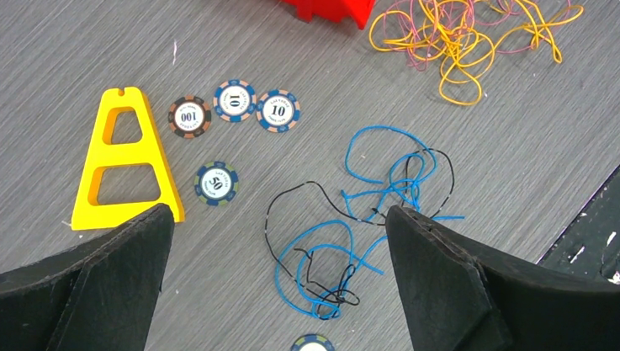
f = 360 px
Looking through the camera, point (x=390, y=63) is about 341 mm away.
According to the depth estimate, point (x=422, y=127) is 335 mm from the camera.
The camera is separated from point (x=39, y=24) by 336 mm.
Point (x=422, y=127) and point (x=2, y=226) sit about 395 mm from each other.
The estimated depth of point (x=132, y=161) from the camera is 311 mm.
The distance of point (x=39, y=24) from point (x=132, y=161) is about 175 mm.
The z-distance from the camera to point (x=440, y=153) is 334 mm.
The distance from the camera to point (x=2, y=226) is 317 mm.
